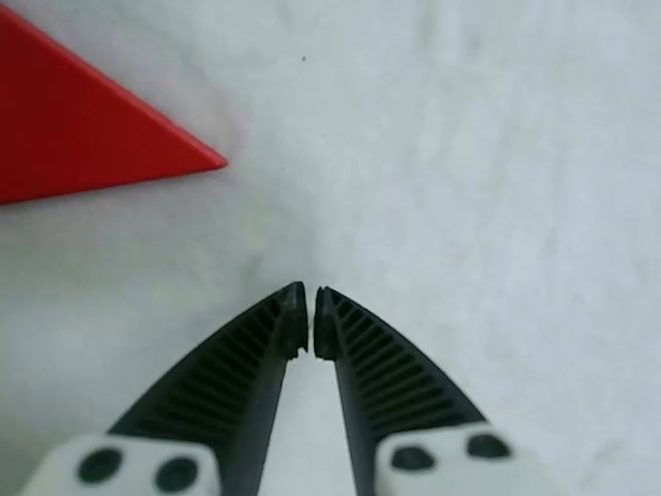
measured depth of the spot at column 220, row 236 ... 5.5 in
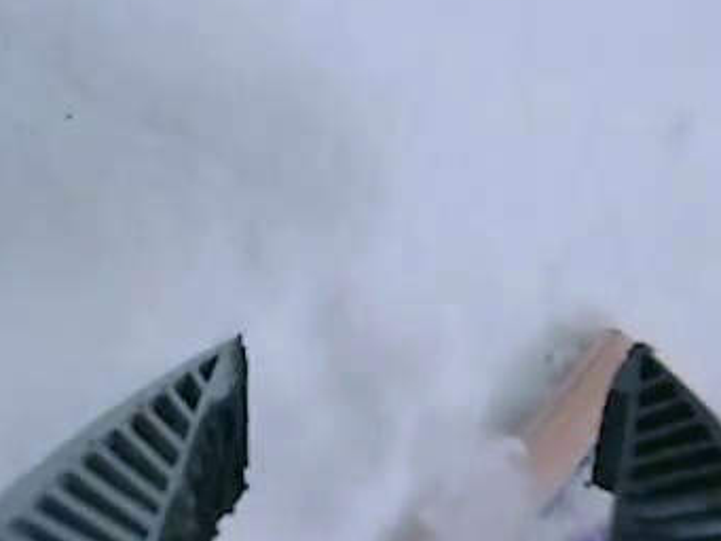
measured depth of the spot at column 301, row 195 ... 6.9 in
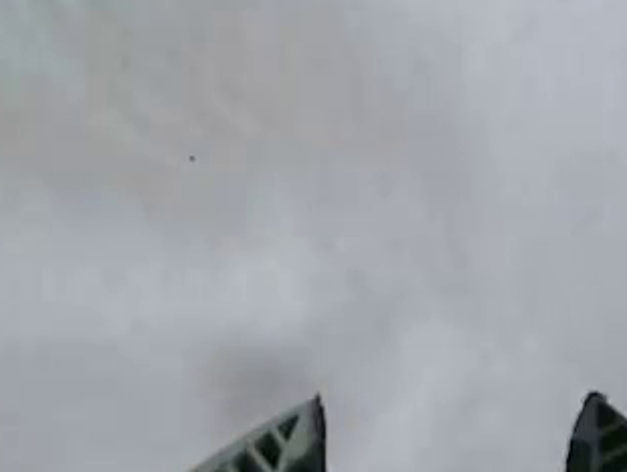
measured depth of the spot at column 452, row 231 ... 5.8 in
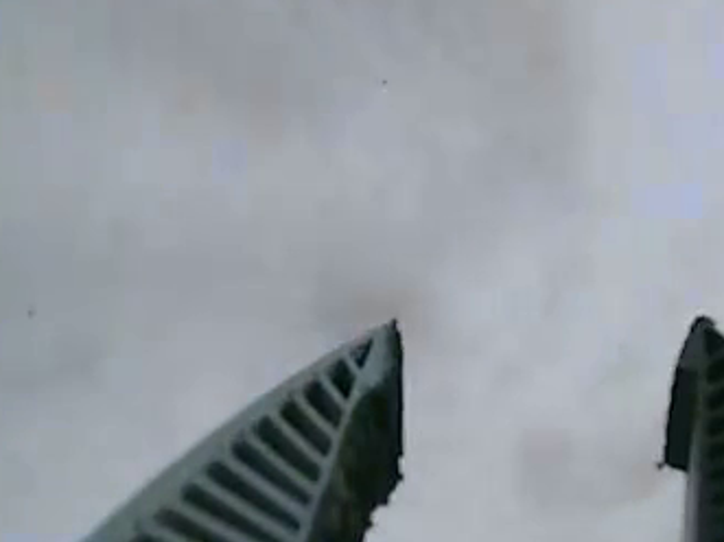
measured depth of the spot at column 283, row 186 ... 5.8 in
